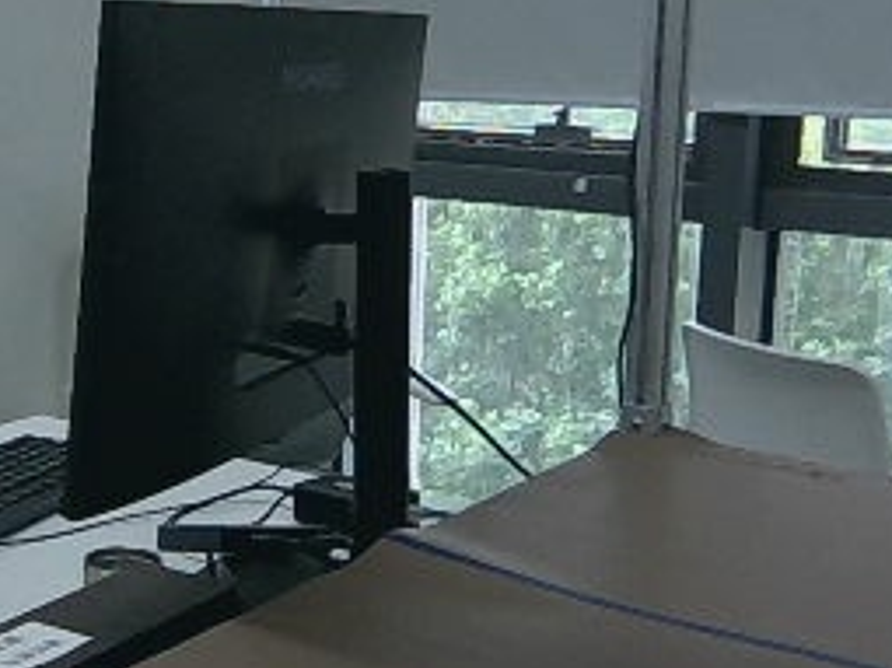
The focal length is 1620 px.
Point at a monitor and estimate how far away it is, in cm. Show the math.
Location: (243, 306)
Endpoints: (238, 453), (263, 9)
Apparent size = √((263 - 238)² + (453 - 9)²) = 445 px
Actual size ≈ 31.3 cm
Distance = focal length · actual size / apparent size = 1620 · 31.3 / 445 = 113.9 cm
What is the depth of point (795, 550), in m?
1.058
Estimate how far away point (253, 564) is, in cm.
118.5
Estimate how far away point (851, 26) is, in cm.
244.1
